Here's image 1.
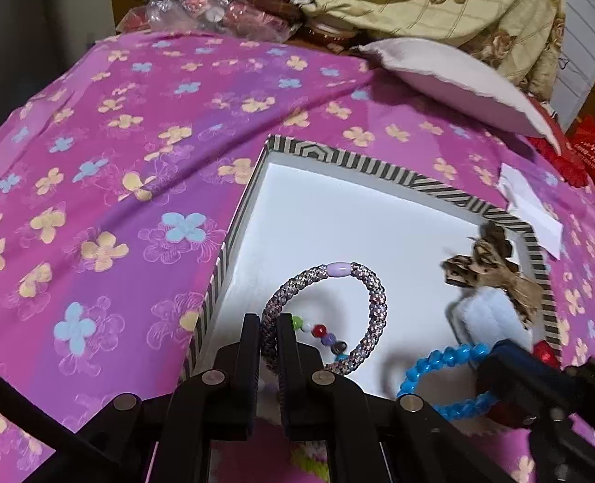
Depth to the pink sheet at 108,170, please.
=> It's 241mm away.
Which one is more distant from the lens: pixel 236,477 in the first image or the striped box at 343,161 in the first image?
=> It's the striped box at 343,161 in the first image.
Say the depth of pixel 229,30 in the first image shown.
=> About 564mm from the camera.
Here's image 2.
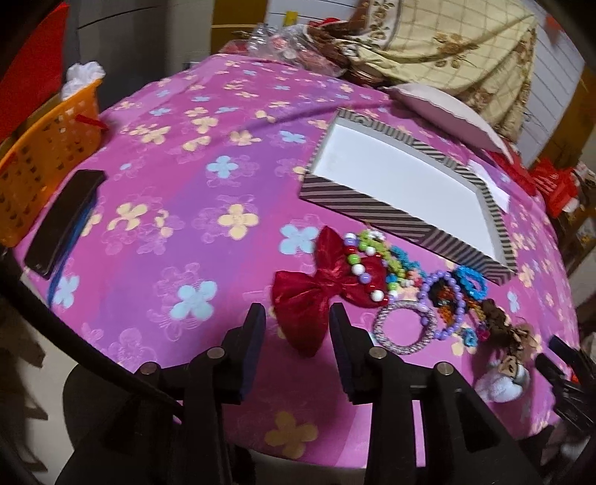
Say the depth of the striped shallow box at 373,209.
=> Close to 226mm.
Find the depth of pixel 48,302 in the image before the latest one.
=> Approximately 160mm.
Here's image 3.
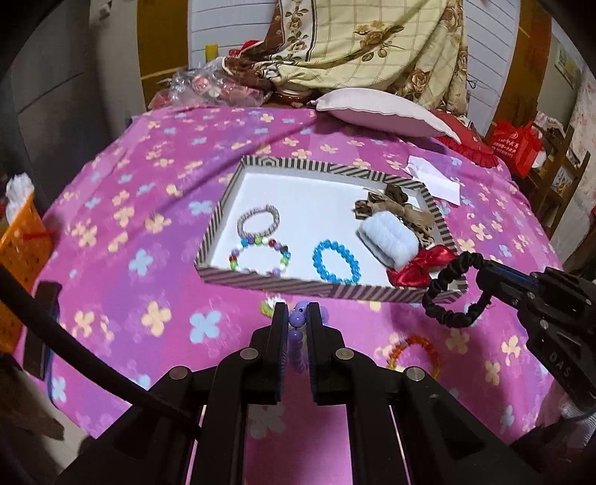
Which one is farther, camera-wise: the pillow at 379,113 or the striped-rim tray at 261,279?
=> The pillow, it's more distant.
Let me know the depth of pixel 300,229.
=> The camera is 313mm from pixel 300,229.
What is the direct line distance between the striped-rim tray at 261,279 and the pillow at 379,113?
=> approx 492mm
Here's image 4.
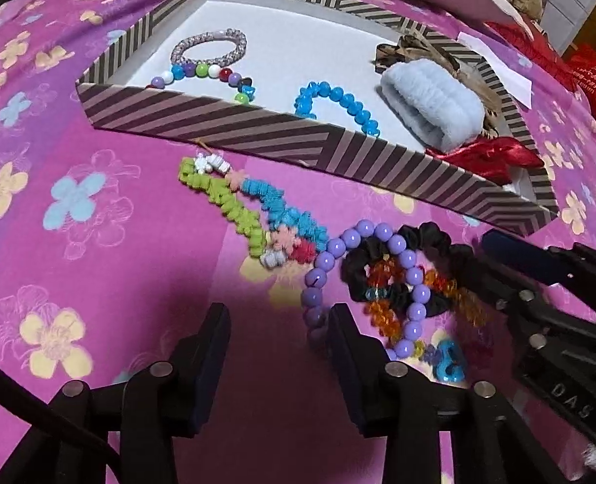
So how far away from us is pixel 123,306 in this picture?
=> Roughly 118mm from the viewpoint.
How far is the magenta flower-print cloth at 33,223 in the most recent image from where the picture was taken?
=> 120mm from the camera.
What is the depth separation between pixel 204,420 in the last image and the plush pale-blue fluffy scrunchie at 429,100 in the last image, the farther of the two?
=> The plush pale-blue fluffy scrunchie at 429,100 in the last image is farther by 109mm.
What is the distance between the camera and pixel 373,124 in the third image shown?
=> About 525mm from the camera.
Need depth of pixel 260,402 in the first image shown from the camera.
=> The depth is 159mm.
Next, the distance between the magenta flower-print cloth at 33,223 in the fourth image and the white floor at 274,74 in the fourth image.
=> roughly 192mm
